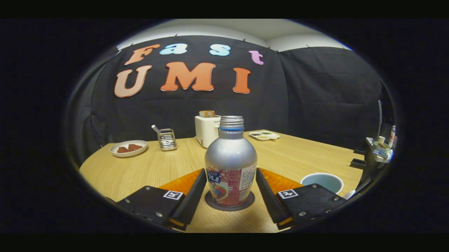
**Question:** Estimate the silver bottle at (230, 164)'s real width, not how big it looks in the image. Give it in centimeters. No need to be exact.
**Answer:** Just about 6 centimeters.

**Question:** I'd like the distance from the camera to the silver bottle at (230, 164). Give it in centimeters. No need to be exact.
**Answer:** It's 12 centimeters away.

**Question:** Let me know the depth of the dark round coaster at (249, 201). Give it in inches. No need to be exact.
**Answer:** Around 6 inches.

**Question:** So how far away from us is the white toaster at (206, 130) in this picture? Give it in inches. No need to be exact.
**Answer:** Looks like 18 inches.

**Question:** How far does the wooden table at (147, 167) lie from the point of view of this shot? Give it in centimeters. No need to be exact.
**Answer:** 26 centimeters from the camera.

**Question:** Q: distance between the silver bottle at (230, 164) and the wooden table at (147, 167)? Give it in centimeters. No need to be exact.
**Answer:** About 29 centimeters.

